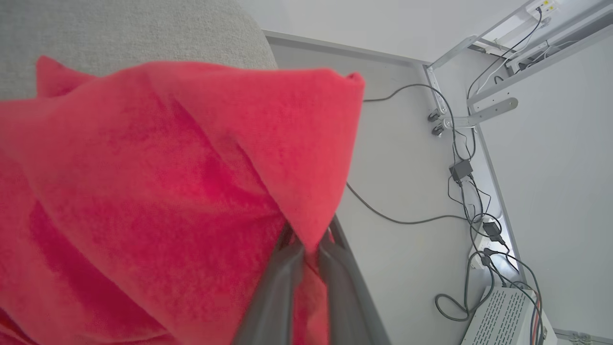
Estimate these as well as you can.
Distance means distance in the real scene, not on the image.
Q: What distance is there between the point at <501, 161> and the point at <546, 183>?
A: 16.5 centimetres
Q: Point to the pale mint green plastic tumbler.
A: I can't find the pale mint green plastic tumbler in this picture.
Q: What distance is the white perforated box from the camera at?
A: 76.4 centimetres
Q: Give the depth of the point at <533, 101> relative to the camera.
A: 80.0 centimetres
